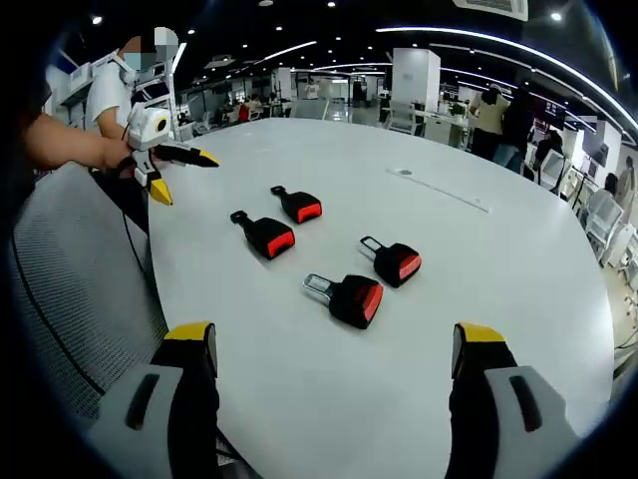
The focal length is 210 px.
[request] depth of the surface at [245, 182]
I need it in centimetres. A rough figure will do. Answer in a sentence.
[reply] Measured from the camera, the surface at [245, 182] is 58 centimetres away.
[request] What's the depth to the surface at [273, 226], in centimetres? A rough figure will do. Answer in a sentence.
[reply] The range from the camera to the surface at [273, 226] is 33 centimetres.
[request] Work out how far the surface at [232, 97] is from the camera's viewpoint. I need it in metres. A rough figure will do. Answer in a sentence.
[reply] The surface at [232, 97] lies at roughly 5.34 metres from the camera.
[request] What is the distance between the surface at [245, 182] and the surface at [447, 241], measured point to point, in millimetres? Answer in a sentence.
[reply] The vector from the surface at [245, 182] to the surface at [447, 241] has a length of 544 millimetres.
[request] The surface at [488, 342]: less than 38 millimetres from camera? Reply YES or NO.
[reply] NO
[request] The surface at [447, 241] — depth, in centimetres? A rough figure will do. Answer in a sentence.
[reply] Measured from the camera, the surface at [447, 241] is 33 centimetres away.
